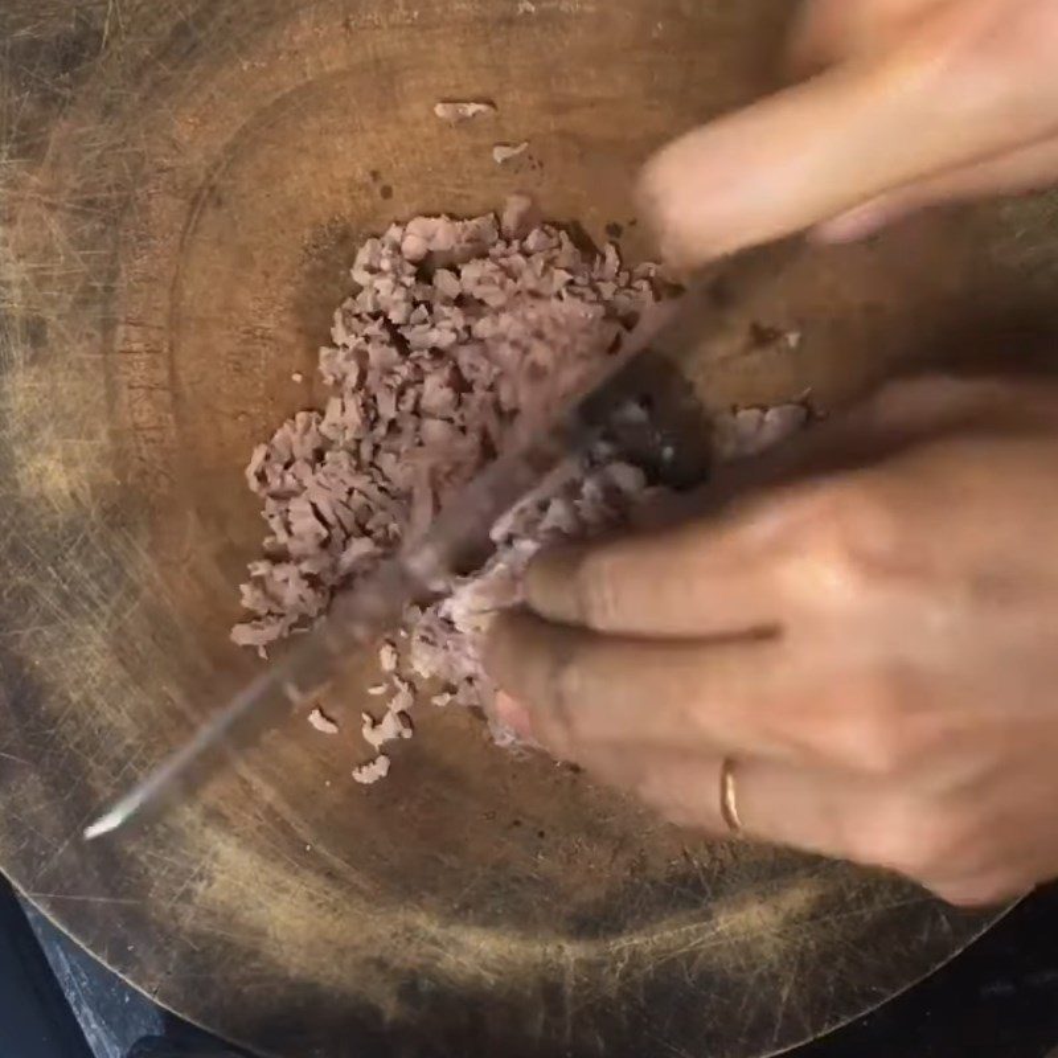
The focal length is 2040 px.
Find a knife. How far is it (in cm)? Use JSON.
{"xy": [427, 554], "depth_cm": 44.9}
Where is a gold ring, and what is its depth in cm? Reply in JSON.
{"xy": [729, 796], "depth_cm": 37.0}
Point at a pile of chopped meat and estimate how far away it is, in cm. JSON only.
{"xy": [434, 434], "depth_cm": 45.3}
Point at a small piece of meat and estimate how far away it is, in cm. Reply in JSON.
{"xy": [757, 429], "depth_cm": 45.4}
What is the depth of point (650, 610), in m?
0.36
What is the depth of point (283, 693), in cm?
44.8
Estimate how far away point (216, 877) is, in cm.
44.7
